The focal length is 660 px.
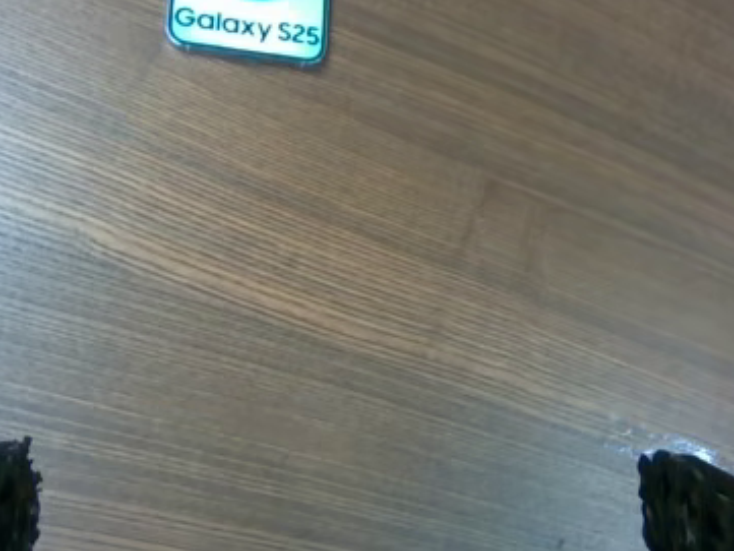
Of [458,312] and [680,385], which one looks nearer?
[458,312]

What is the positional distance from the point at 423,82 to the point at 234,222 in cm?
11.5

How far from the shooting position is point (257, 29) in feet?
0.937

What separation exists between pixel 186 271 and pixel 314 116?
0.091 meters

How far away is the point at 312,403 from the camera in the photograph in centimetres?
29.0

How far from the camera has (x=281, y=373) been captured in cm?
28.7

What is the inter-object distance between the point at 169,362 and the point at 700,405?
27.2 cm

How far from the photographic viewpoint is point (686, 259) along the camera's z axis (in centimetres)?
35.7

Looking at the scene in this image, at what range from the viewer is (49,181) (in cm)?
26.3

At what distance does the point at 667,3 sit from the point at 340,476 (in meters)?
0.311

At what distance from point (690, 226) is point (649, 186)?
0.033 m

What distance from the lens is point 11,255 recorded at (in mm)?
257

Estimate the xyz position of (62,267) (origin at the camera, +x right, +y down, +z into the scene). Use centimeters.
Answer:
(-12.3, -0.3, 26.3)

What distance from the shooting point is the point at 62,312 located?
0.858 ft

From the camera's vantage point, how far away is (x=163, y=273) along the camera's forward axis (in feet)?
0.902

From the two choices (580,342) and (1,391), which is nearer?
(1,391)

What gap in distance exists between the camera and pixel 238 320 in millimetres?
283

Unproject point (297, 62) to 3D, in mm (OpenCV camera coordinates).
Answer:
(-31, -97, 295)

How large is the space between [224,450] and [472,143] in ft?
0.600

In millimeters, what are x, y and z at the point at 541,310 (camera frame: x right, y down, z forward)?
(86, 17, 328)

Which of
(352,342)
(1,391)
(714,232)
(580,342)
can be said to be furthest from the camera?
(714,232)

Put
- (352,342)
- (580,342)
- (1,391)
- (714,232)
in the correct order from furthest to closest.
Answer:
(714,232), (580,342), (352,342), (1,391)
